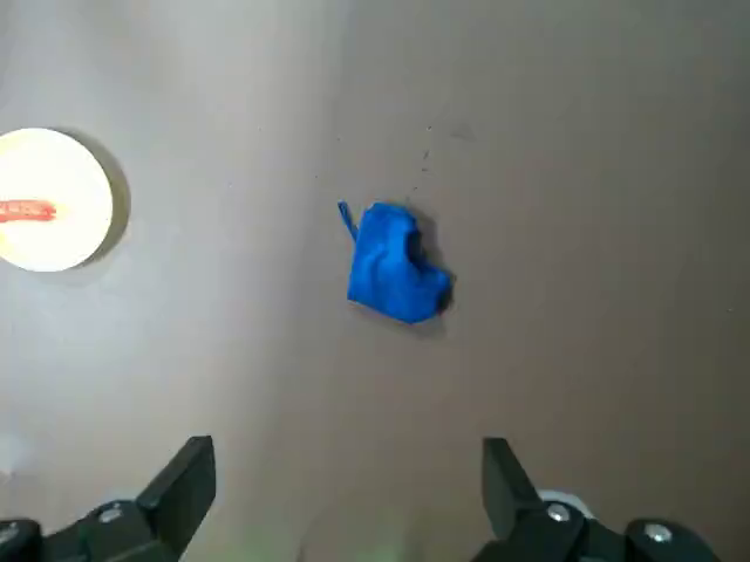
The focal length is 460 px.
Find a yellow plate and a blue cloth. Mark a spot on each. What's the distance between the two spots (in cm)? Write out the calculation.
Yellow plate: pixel (48, 166), depth ~ 59.2 cm
Blue cloth: pixel (394, 281), depth ~ 57.9 cm
Difference in the image plane ~ 47.9 cm
Depth difference = 59.2 - 57.9 = 1.3 cm
Distance = sqrt(difference in the image plane**2 + depth difference**2) = sqrt(47.9**2 + 1.3**2) = 47.9 cm
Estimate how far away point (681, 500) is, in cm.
65.7
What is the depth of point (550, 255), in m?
0.62
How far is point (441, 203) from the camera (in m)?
0.61
